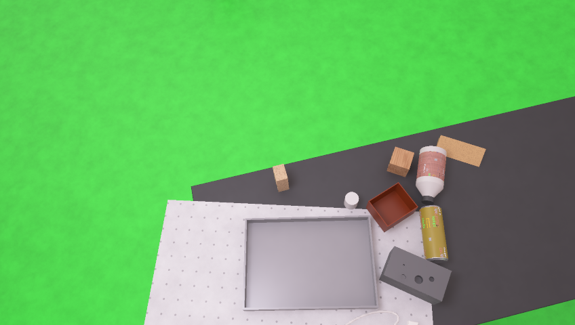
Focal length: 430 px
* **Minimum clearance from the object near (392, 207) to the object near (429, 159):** 2.4cm
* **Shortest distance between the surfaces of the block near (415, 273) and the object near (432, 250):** 0.9cm
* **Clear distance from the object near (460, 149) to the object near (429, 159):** 1.7cm
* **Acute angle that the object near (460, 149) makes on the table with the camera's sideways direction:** 22 degrees
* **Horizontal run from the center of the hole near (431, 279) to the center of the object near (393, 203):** 19.5cm
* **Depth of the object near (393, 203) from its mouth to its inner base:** 5.1cm
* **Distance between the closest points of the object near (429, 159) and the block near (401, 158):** 1.6cm
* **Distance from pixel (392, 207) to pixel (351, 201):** 11.5cm
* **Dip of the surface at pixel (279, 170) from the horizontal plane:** 0 degrees
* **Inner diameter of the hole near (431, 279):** 1.2cm
